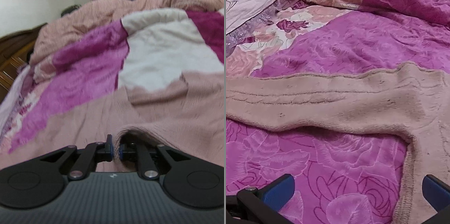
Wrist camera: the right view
What's the length of the vector from the sleeve at (283, 98) to point (340, 19)? Roughly is fine.
39cm.
Estimate depth: the sleeve at (283, 98). Roughly is fine.
29cm.
Please report the distance between the lens and point (257, 219). Roughly is fine.
7cm.
What's the distance between point (366, 33) and point (417, 77)? Roughly is fine.
23cm.
Which is at a greater distance from the camera, point (340, 19) or point (410, 204)?
Point (340, 19).
